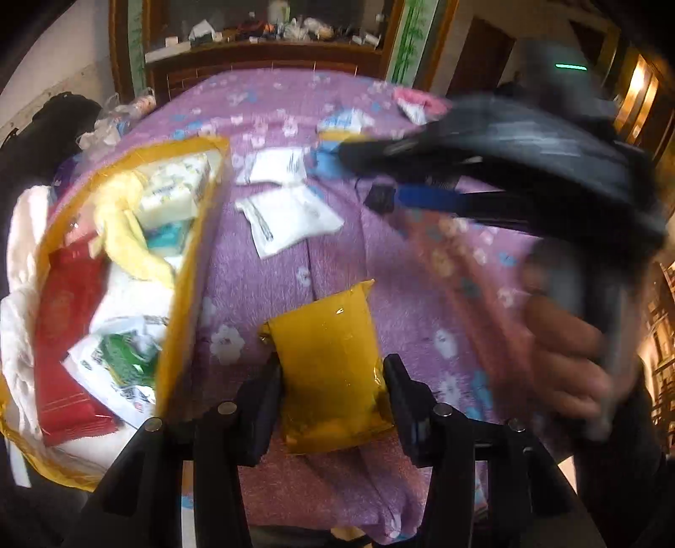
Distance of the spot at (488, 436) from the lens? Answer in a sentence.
Along the camera's viewing axis, the spot at (488, 436) is 63 mm out.
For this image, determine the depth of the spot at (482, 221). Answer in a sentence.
The distance from the camera to the spot at (482, 221) is 155 mm.
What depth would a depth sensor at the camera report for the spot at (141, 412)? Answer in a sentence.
From where the picture was taken, the spot at (141, 412) is about 104 mm away.
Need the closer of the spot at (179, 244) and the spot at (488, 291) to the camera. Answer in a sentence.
The spot at (179, 244) and the spot at (488, 291) differ in depth, and the closer of them is the spot at (179, 244).
